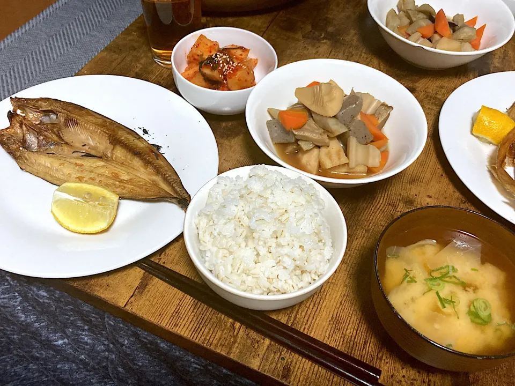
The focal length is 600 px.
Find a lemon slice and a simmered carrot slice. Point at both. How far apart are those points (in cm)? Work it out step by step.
Lemon slice: pixel (84, 207), depth ≈ 46.2 cm
Simmered carrot slice: pixel (293, 118), depth ≈ 50.3 cm
Difference across the image ≈ 18.0 cm
Depth difference = 50.3 − 46.2 = 4.1 cm
Distance = √(difference across the image² + depth difference²) = √(18.0² + 4.1²) = 18.5 cm
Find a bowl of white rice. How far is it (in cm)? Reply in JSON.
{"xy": [264, 236], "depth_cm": 42.6}
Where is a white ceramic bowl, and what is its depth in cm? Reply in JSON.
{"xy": [346, 78], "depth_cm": 55.3}
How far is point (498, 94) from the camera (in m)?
0.572
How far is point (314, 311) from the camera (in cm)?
44.3
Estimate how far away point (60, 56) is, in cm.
68.2
